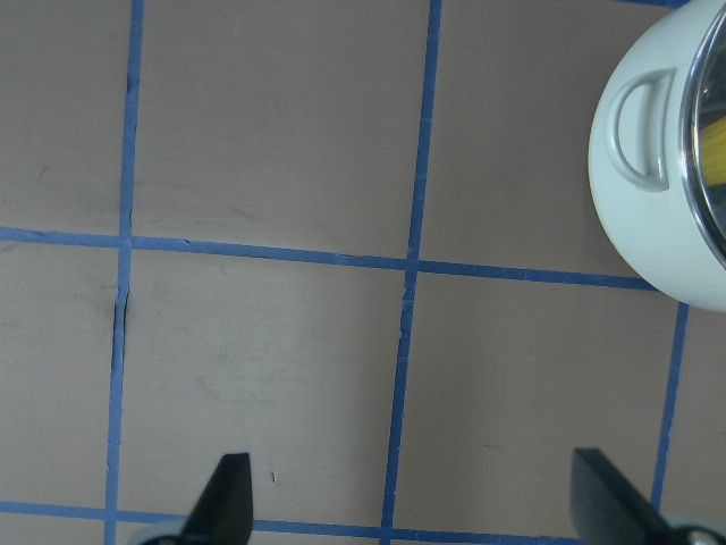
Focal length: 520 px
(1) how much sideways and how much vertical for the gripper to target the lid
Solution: Right 19.1 centimetres, then up 8.6 centimetres.
